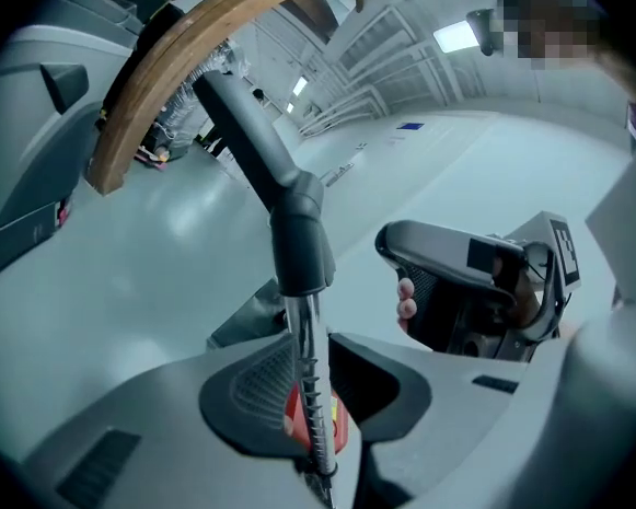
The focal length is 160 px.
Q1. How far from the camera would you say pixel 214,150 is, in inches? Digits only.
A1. 92.4

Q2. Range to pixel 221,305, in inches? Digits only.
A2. 27.9

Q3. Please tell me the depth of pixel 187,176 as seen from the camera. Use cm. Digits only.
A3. 116.7

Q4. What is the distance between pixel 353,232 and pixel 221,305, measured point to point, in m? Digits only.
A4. 0.815

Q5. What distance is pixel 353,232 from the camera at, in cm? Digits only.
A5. 96.9

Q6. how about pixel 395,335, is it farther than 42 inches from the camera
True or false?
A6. False.

